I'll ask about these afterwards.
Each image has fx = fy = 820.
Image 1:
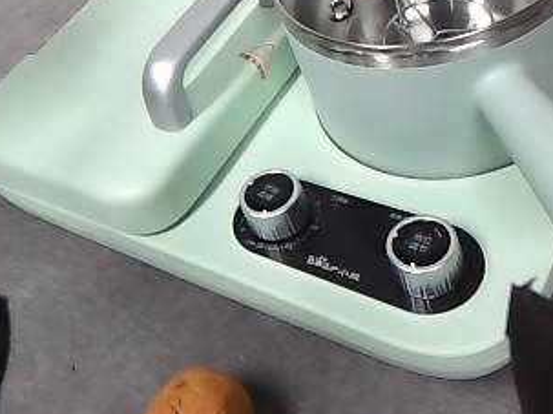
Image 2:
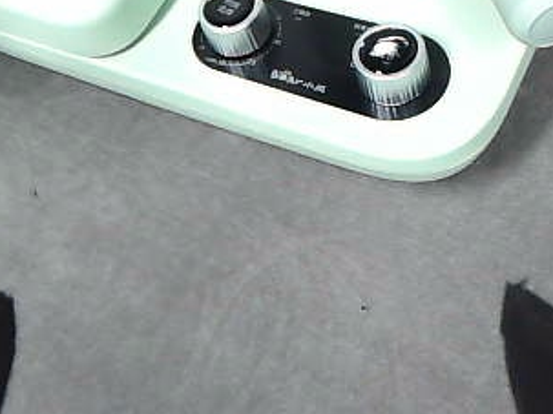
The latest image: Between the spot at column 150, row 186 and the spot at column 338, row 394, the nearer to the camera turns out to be the spot at column 338, row 394.
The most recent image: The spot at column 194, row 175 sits 449 millimetres from the camera.
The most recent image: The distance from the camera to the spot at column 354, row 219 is 415 millimetres.
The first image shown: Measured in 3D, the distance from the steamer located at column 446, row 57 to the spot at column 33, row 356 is 302 millimetres.
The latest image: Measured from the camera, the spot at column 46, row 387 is 414 millimetres away.
